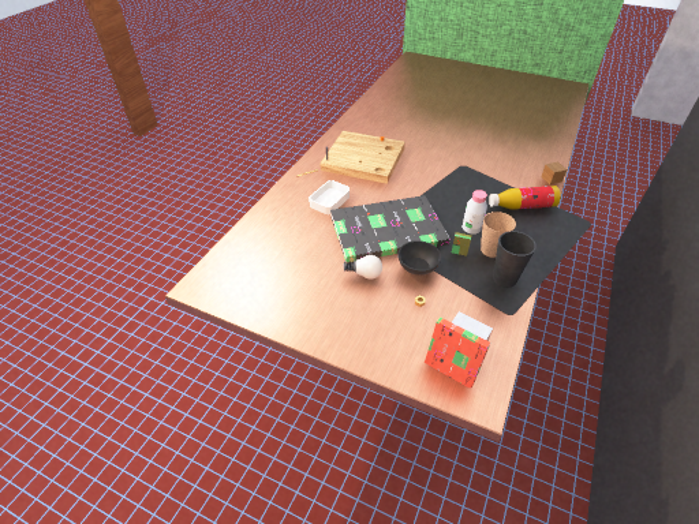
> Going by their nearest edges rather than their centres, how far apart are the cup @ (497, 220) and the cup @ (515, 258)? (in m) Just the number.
0.021
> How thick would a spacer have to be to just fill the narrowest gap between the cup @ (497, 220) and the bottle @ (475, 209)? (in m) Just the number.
0.028
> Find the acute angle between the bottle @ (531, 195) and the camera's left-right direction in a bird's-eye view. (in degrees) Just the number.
6
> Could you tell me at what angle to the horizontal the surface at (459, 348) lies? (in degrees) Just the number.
79
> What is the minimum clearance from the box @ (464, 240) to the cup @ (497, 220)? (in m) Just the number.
0.025
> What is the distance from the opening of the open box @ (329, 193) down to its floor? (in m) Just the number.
0.022
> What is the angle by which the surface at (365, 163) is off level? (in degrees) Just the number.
0
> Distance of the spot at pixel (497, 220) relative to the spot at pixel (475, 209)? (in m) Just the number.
0.053
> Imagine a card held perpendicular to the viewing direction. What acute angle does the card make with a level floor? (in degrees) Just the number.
45
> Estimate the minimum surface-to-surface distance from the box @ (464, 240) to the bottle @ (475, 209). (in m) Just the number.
0.066
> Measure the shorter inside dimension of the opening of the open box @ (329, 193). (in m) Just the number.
0.064
